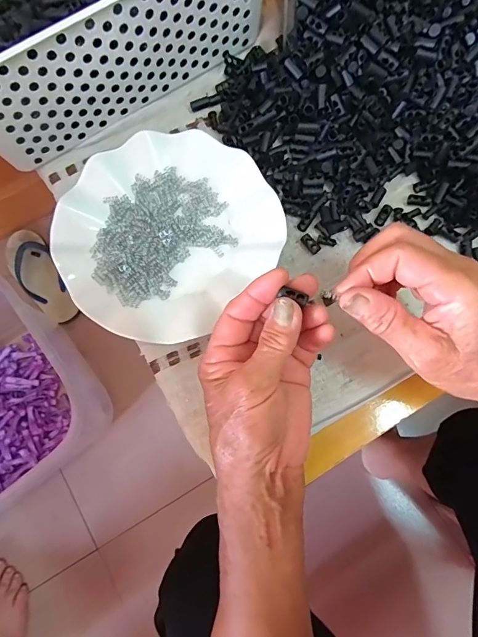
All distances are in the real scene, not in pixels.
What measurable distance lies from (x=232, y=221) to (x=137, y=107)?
14.4cm

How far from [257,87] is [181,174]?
10.4 centimetres

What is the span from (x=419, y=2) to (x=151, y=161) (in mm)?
259

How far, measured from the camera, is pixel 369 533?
0.760 meters

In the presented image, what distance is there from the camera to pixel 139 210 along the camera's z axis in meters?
0.342

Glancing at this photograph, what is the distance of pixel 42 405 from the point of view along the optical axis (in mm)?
771

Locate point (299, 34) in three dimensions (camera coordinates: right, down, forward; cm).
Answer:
(5.0, -23.7, 32.5)

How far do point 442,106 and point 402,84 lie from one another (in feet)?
0.128

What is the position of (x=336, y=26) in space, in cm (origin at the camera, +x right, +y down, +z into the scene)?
(8.0, -23.8, 31.7)

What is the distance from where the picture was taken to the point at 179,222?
339mm

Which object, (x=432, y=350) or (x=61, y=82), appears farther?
(x=61, y=82)

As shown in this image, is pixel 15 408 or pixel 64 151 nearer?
pixel 64 151

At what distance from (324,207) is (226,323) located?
15.5 centimetres

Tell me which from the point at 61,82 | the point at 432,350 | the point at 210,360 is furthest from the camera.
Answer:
the point at 61,82

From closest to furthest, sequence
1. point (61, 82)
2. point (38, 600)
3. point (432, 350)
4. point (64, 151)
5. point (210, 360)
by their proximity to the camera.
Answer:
point (432, 350), point (210, 360), point (61, 82), point (64, 151), point (38, 600)

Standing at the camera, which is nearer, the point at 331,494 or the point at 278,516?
the point at 278,516

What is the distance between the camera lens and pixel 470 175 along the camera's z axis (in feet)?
1.065

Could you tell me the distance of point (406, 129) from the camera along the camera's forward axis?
344 mm

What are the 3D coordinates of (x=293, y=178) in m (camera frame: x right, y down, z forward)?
(0.048, -0.122, 0.340)

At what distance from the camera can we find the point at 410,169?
1.137 feet

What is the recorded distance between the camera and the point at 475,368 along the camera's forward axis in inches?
8.84

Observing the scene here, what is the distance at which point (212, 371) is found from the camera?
10.16 inches

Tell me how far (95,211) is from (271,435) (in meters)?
0.243
